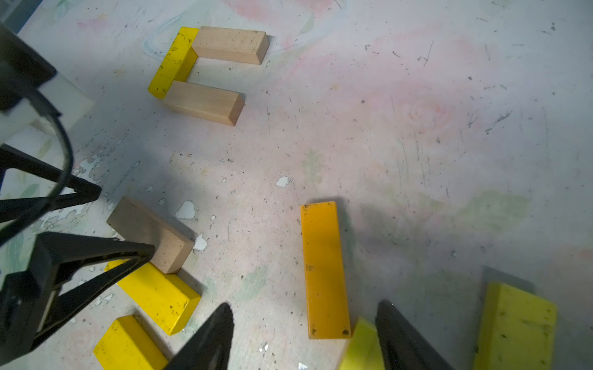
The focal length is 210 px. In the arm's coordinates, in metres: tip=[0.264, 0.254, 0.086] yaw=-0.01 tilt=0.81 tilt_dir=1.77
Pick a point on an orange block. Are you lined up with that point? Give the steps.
Orange block: pixel (321, 256)
Where the gripper would land if lowered vertically: (316, 294)
Error right in the image ≈ 0.004 m
Error up in the image ≈ 0.024 m
Image right, in the arm's axes = (cos(yaw), sin(yaw)) = (cos(-0.01), sin(-0.01)) = (1.000, -0.010)
Image up, in the arm's axes = (-sin(yaw), cos(yaw)) = (0.010, 1.000)
Move = error right × image right + error up × image up = 0.004 × (1.000, -0.010) + 0.024 × (0.010, 1.000) = (0.004, 0.024) m
Goal = tip + move = (0.264, 0.254) + (0.004, 0.024) = (0.268, 0.278) m
Distance to move = √(0.004² + 0.024²) = 0.024 m
Lined up (within 0.02 m)? 0.024 ≥ 0.02, so no
